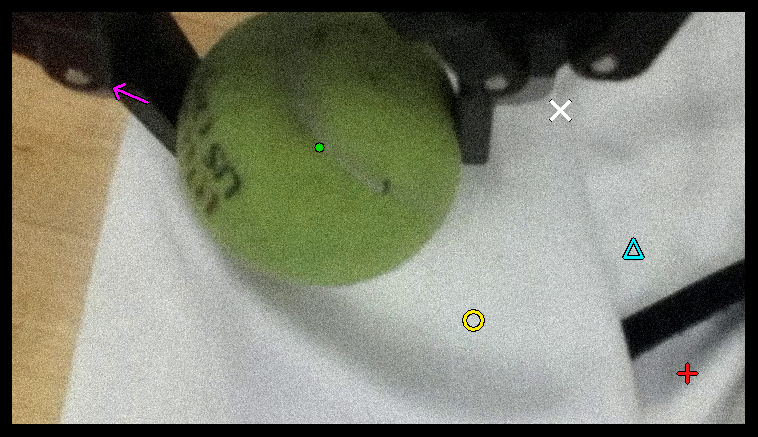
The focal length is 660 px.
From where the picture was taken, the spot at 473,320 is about 0.189 m away.
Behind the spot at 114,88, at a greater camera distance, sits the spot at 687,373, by 0.063 m.
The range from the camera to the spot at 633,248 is 0.203 m.
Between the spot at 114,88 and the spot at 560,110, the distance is 0.130 m.
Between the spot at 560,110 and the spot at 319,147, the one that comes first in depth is the spot at 319,147.
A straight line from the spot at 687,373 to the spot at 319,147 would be 0.143 m long.
